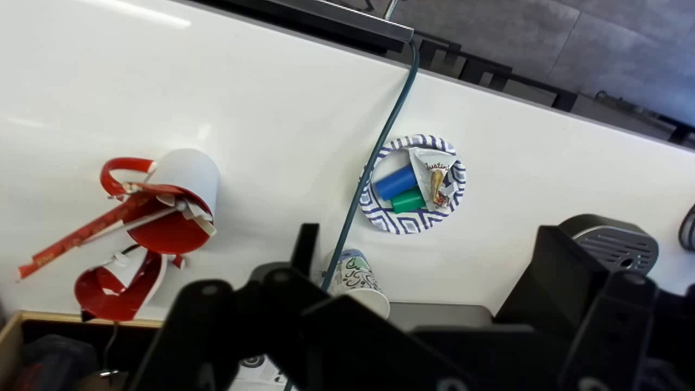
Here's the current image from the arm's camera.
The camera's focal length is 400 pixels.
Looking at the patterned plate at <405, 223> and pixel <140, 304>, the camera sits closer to pixel <140, 304>.
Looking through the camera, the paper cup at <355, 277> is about 0.539 metres away.
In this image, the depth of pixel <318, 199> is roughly 0.567 metres.
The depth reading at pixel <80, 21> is 0.417 metres.
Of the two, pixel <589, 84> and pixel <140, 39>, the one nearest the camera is pixel <140, 39>.
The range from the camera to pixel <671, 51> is 1.484 metres.
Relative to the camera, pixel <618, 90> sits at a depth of 1.517 metres.
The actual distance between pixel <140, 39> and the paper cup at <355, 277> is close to 0.380 metres.
